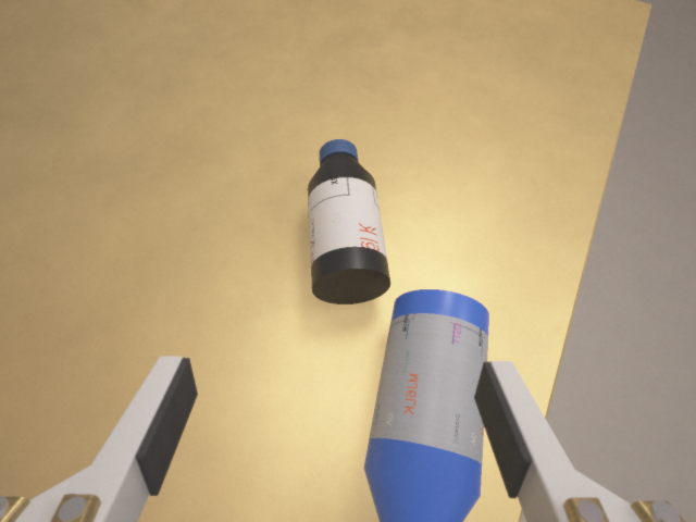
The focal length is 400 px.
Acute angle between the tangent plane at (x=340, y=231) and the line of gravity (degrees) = 79
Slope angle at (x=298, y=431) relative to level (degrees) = 0
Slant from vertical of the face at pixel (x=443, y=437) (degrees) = 83
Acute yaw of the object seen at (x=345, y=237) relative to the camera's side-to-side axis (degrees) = 85
